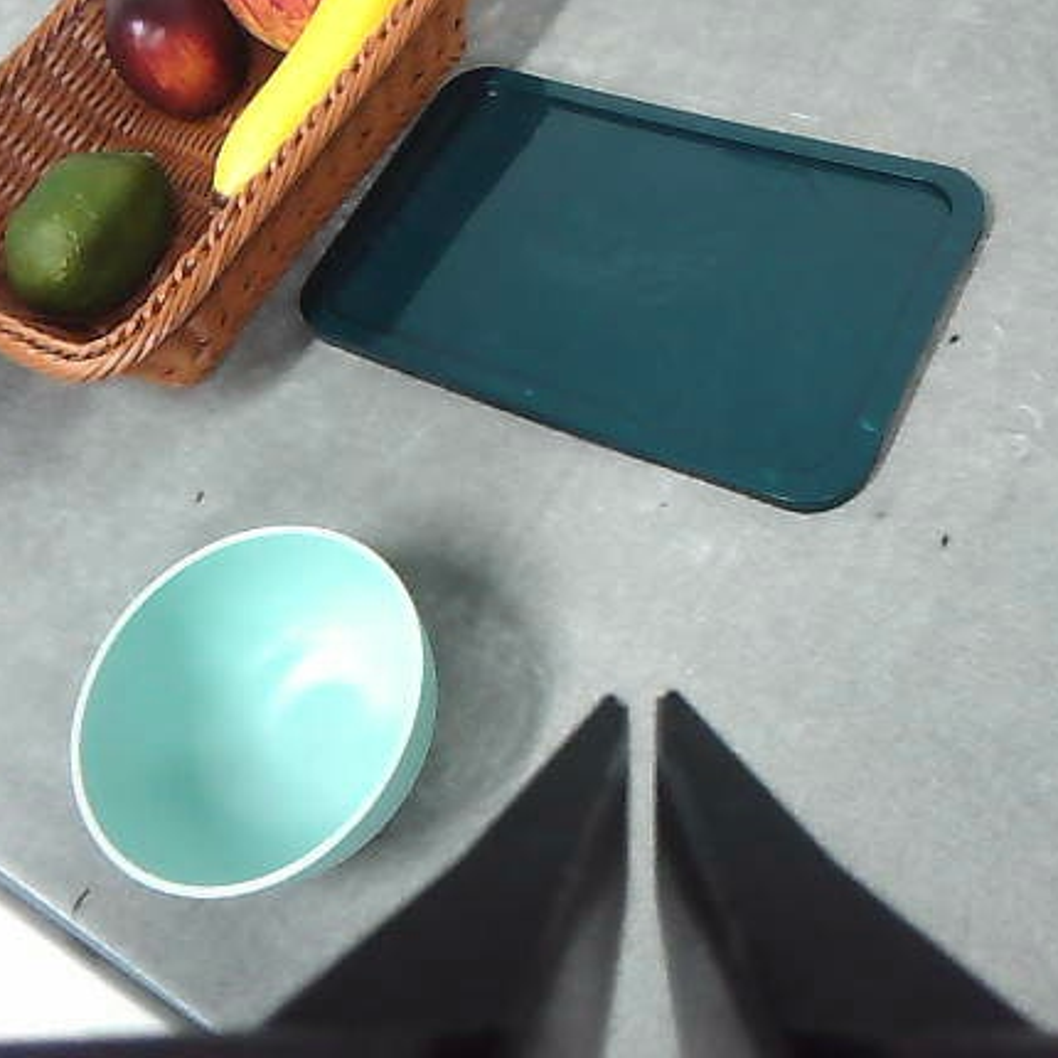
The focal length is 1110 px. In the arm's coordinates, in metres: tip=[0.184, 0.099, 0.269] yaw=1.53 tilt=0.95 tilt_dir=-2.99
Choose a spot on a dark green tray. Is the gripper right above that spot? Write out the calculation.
Dark green tray: at (658, 286)
Where the gripper would land: (849, 1000)
Error right in the image ≈ -0.053 m
Error up in the image ≈ 0.268 m
Image right, in the arm's axes = (cos(yaw), sin(yaw)) = (cos(1.53), sin(1.53)) = (0.041, 0.999)
Image up, in the arm's axes = (-sin(yaw), cos(yaw)) = (-0.999, 0.041)
Move = error right × image right + error up × image up = -0.053 × (0.041, 0.999) + 0.268 × (-0.999, 0.041) = (-0.270, -0.042) m
Target = tip + move = (0.184, 0.099) + (-0.270, -0.042) = (-0.086, 0.057) m
Length of the move = √((-0.270)² + (-0.042)²) = 0.273 m
Lined up (within 0.02 m)? 0.273 ≥ 0.02, so no
